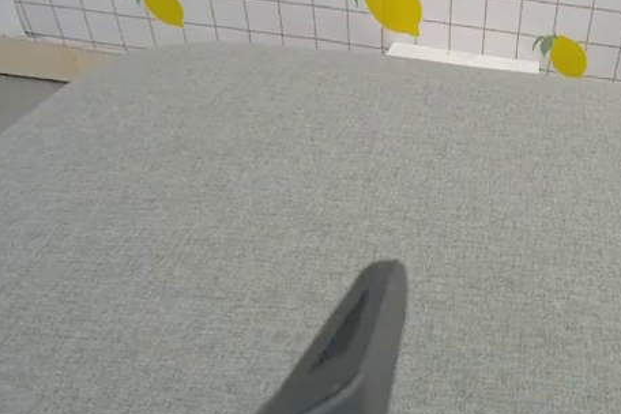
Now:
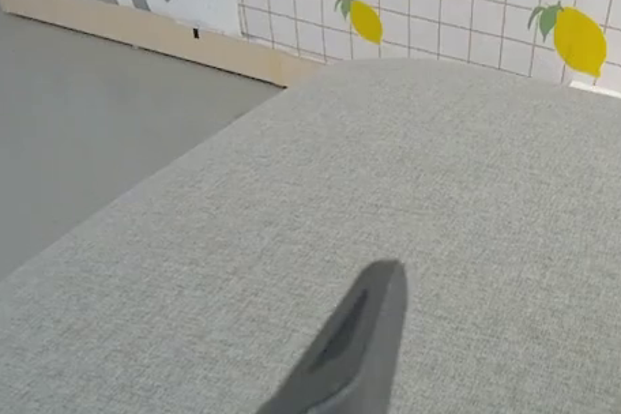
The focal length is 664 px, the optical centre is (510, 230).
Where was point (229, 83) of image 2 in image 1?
[18, 88]
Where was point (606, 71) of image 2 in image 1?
[425, 29]
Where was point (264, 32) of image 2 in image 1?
[51, 28]
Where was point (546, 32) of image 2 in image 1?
out of view
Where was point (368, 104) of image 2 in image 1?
[143, 95]
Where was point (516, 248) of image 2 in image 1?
[299, 220]
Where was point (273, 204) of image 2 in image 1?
[40, 215]
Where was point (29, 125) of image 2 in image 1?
out of view
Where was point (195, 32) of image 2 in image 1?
out of view
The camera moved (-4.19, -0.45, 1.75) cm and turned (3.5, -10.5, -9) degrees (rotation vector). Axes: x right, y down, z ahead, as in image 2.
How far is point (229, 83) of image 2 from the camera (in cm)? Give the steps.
Same point in image 1: (18, 88)
Lens distortion: too large to triangulate
Depth ≈ 113.4 cm
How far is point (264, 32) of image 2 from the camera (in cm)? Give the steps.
Same point in image 1: (51, 28)
Lens distortion: too large to triangulate
Depth ≈ 107.8 cm
